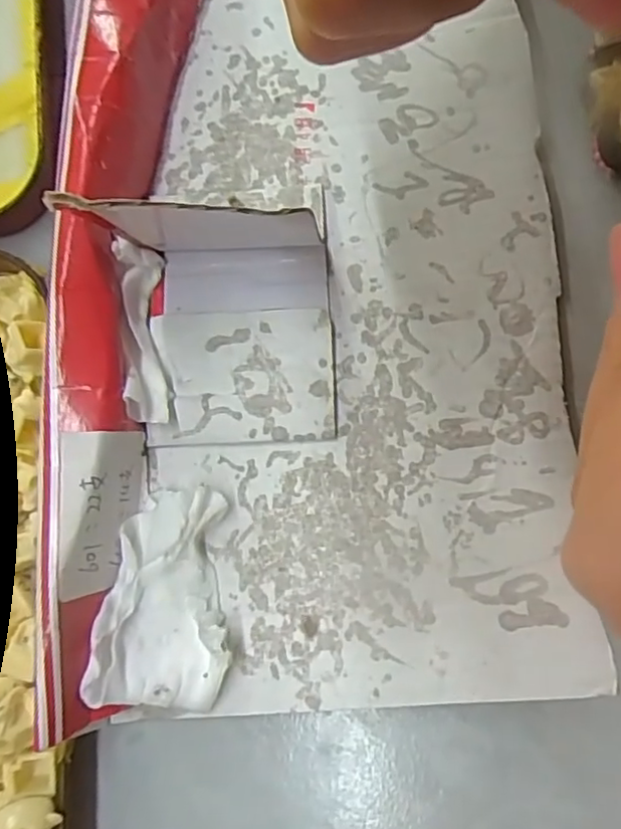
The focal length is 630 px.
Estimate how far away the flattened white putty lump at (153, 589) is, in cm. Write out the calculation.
Edges: (167, 491), (155, 709)
True span ≈ 5.6 cm
Span in the image = sqrt((167 - 155)^2 + (709 - 491)^2) = 218 px
Distance from the camera = focal length * true span / span in the image = 630 * 5.6 / 218 = 16.2 cm
